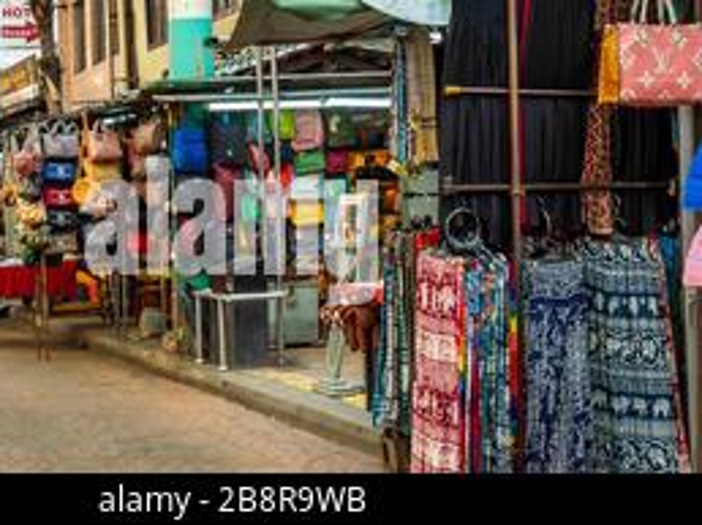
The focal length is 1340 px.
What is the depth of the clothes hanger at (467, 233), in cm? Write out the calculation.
Edge pixels: (465, 206), (465, 254)
Real size ~ 25.7 cm
Size in the image = 254 - 206 = 48 px
Distance = focal length * real size / size in the image = 1340 * 25.7 / 48 = 717.5 cm
